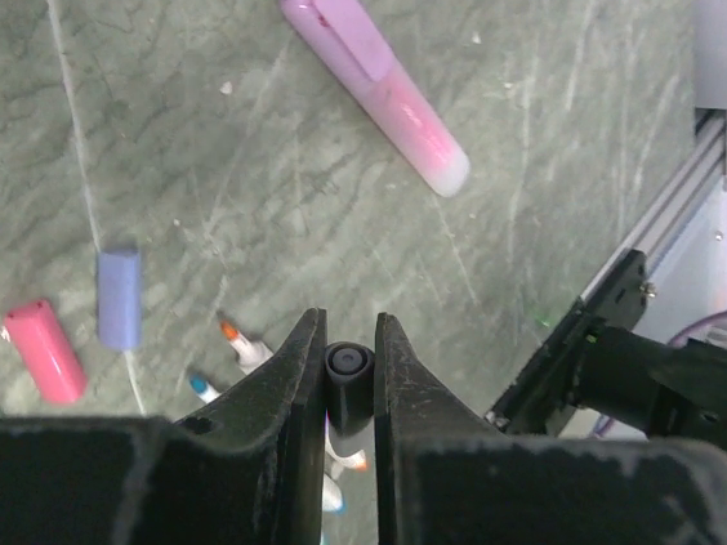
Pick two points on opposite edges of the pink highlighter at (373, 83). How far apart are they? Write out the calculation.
True span ≈ 2.1 cm
Opposite edges: (356, 98), (399, 62)
Span in the image = √((399 − 356)² + (98 − 62)²) = 56 px
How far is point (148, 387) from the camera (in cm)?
19.2
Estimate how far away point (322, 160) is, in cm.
22.1
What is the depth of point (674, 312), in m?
0.553
